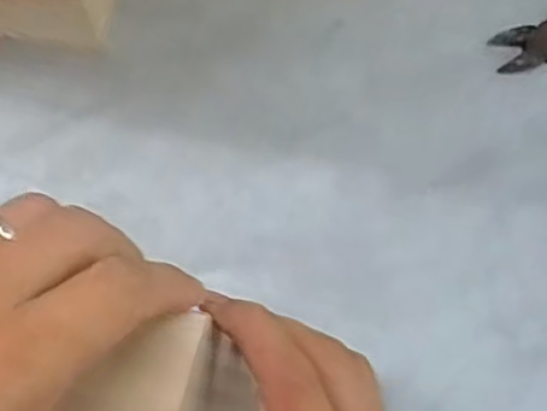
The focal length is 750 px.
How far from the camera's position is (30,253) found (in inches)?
8.47

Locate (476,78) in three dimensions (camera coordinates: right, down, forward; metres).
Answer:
(0.114, -0.071, 0.426)

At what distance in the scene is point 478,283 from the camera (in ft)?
1.294

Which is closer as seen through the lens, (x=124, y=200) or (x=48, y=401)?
(x=48, y=401)

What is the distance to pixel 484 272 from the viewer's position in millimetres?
397

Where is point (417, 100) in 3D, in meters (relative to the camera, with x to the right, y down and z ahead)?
(0.080, -0.058, 0.423)

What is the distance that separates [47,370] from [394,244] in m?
0.244

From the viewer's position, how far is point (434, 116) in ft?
1.379

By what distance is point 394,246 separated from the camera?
0.399 meters

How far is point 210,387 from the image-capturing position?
0.927 ft

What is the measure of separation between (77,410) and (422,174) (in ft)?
0.787

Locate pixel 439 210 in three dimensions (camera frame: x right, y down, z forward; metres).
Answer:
(0.089, 0.003, 0.407)

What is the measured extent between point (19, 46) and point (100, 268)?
0.822 ft

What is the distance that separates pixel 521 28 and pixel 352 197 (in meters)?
0.139

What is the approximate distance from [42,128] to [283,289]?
158mm

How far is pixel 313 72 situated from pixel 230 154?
0.221ft

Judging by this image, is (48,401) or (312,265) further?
(312,265)

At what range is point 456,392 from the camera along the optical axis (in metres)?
0.379

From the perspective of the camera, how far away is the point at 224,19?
0.435 m

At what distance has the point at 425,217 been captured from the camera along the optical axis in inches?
15.92

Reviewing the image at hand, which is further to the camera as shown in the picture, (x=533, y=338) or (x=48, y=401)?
(x=533, y=338)
